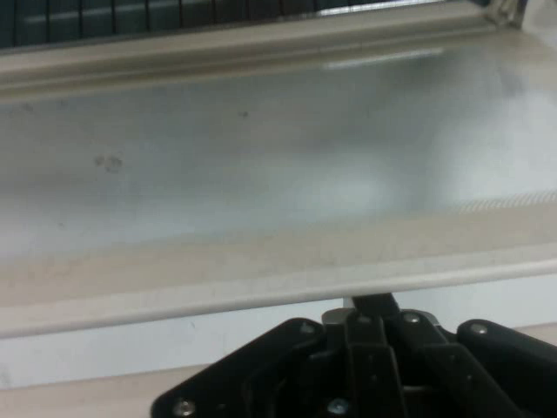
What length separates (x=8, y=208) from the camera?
0.360 m

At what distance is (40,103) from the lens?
381mm

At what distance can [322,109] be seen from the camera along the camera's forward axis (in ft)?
1.208

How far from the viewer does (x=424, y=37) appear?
376 millimetres

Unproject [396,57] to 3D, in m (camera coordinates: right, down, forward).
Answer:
(0.083, -0.107, 0.374)

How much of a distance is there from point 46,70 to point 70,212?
103 mm

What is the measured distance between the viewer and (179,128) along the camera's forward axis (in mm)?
371

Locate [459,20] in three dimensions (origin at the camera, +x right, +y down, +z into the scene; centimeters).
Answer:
(12.5, -13.1, 36.9)

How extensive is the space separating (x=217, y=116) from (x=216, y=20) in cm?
7.6

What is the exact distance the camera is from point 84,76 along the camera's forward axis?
0.379m

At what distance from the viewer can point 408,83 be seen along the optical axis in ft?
1.213

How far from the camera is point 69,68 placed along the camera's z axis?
37.2 cm

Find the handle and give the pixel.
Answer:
[131,349]

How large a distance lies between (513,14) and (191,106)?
23.2cm

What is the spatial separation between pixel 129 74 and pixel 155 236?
122mm
